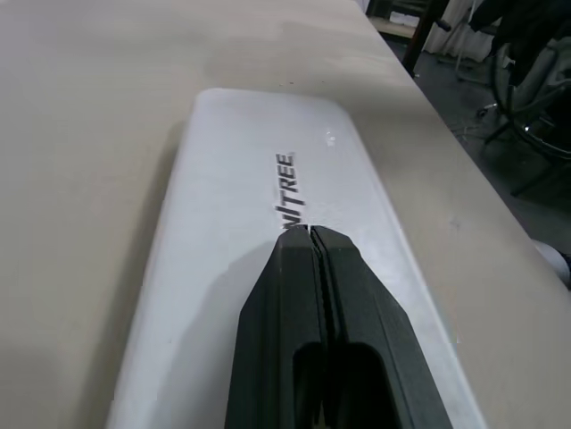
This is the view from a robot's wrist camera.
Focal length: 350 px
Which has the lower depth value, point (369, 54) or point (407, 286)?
point (407, 286)
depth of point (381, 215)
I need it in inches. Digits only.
5.1
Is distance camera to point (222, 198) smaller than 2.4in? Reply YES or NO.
NO
